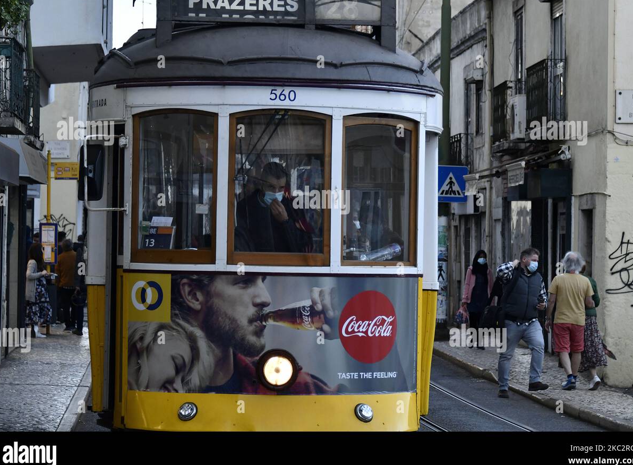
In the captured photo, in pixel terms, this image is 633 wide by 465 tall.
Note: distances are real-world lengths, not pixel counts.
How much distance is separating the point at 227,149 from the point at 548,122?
13.0 m

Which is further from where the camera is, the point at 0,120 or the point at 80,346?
the point at 80,346

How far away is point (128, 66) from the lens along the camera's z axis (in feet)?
23.9

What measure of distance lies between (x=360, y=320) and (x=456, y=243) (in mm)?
21136

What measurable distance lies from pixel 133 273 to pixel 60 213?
35.1 metres

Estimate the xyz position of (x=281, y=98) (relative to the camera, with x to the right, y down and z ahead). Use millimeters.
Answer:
(-216, -831, 7043)

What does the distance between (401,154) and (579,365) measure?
8407mm

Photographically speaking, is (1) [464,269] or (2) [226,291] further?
(1) [464,269]

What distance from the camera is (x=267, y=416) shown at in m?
6.93

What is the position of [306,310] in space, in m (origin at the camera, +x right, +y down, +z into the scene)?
(-0.06, 0.48, 6.99)

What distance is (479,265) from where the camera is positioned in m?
20.3

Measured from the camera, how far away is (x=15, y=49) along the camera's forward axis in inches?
660

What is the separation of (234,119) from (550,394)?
8078 millimetres

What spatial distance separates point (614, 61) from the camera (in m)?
16.0

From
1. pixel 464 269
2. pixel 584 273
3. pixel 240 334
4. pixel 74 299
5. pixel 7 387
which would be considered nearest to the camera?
pixel 240 334

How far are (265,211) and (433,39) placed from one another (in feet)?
72.9

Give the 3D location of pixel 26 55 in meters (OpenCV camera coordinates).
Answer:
(-4.83, -2.95, 18.86)

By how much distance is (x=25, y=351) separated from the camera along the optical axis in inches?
719

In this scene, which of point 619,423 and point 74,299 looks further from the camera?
point 74,299

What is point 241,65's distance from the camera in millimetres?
7085

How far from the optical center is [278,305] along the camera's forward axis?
22.8 feet

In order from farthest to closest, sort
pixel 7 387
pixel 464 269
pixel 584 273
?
pixel 464 269 > pixel 584 273 > pixel 7 387

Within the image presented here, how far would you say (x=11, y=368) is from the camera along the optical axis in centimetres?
1590
